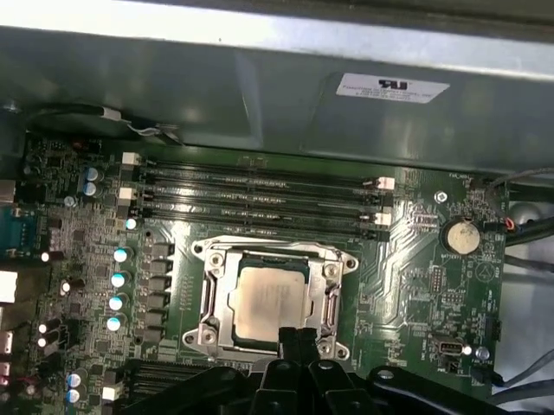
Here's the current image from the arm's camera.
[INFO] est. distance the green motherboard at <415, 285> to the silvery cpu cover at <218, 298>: 12.1 centimetres
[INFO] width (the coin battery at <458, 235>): 2.3 centimetres
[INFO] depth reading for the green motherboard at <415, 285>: 21.2 centimetres
